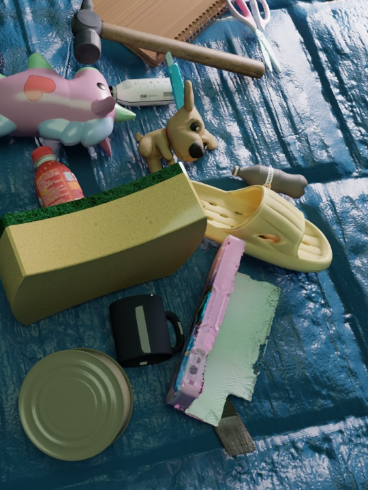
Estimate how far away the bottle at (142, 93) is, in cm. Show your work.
Edge pixels: (111, 93), (172, 90)
Physical span ≈ 9.4 cm
Apparent span = √((172 − 111)² + (93 − 90)²) = 61 px
Focal length ≈ 630 px
Distance from the camera = focal length × physical span / apparent span = 630 × 9.4 / 61 = 97.1 cm
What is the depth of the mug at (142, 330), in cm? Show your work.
Edge pixels: (111, 329), (182, 329)
Physical span ≈ 9.3 cm
Apparent span = 182 − 111 = 71 px
Distance from the camera = focal length × physical span / apparent span = 630 × 9.3 / 71 = 82.5 cm
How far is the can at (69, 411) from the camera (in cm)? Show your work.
Edge pixels: (18, 404), (133, 404)
Physical span ≈ 13.7 cm
Apparent span = 133 − 18 = 115 px
Distance from the camera = focal length × physical span / apparent span = 630 × 13.7 / 115 = 75.1 cm
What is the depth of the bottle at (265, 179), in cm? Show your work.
Edge pixels: (232, 168), (305, 189)
Physical span ≈ 11.3 cm
Apparent span = √((305 − 232)² + (189 − 168)²) = 76 px
Distance from the camera = focal length × physical span / apparent span = 630 × 11.3 / 76 = 93.7 cm
